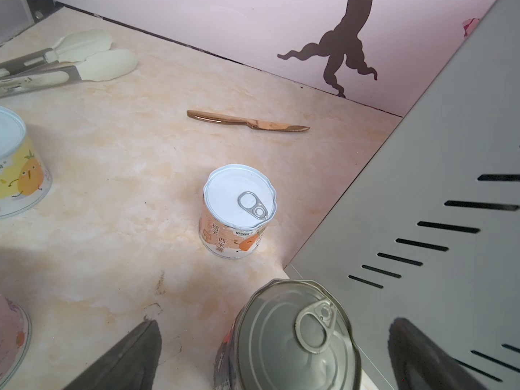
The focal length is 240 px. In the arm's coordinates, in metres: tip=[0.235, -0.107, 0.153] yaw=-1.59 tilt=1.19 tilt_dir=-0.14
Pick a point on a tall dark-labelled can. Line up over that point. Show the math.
Tall dark-labelled can: pixel (297, 358)
Spot straight below the gripper: (246, 357)
Error right in the picture ≈ 0.027 m
Error up in the picture ≈ 0.001 m
Picture right, in the arm's axes = (cos(yaw), sin(yaw)) = (cos(-1.59), sin(-1.59)) = (-0.019, -1.000)
Picture up, in the arm's axes = (-sin(yaw), cos(yaw)) = (1.000, -0.019)
Move = error right * picture right + error up * picture up = 0.027 * (-0.019, -1.000) + 0.001 * (1.000, -0.019) = (0.000, -0.027) m
Target = tip + move = (0.235, -0.107) + (0.000, -0.027) = (0.235, -0.134) m
Distance to move = sqrt(0.000^2 + (-0.027)^2) = 0.027 m
Already lined up (within 0.02 m)? 0.027 >= 0.02, so no
